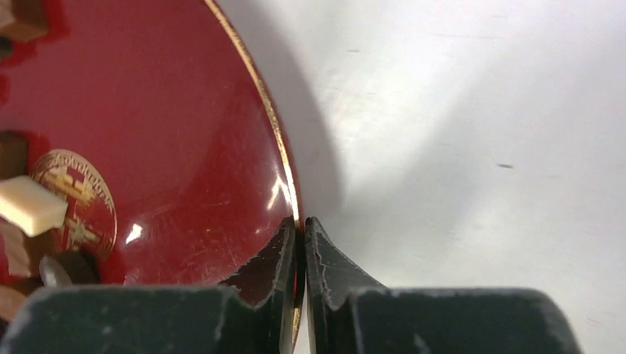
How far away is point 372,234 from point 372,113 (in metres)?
0.048

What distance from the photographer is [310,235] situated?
0.397 feet

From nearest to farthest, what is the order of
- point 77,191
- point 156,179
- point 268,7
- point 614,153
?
point 614,153, point 268,7, point 156,179, point 77,191

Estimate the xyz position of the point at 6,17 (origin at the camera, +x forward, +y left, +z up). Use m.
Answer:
(0.166, 0.148, 0.077)

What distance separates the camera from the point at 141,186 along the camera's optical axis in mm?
173

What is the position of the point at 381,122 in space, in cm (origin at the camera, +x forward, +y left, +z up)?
(13.5, -2.6, 2.1)

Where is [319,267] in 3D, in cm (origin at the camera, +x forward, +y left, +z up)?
(9.0, -0.2, -2.3)

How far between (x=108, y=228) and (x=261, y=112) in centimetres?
11.2

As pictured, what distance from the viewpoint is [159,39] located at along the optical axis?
15.5 centimetres

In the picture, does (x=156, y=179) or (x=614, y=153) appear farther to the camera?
(x=156, y=179)

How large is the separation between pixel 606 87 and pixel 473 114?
0.124ft

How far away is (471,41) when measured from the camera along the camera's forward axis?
0.398 feet

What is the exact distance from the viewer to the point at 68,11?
169mm

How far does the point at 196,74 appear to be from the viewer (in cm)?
15.2

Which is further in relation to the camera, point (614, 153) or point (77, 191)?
point (77, 191)

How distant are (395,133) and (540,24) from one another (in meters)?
0.056

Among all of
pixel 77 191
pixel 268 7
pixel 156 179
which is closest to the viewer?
pixel 268 7

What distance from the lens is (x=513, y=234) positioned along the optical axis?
0.420 ft

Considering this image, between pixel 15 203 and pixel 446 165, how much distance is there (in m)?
0.217

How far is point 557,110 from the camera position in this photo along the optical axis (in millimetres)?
117

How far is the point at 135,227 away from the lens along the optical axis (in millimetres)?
179

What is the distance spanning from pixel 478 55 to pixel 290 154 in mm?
77
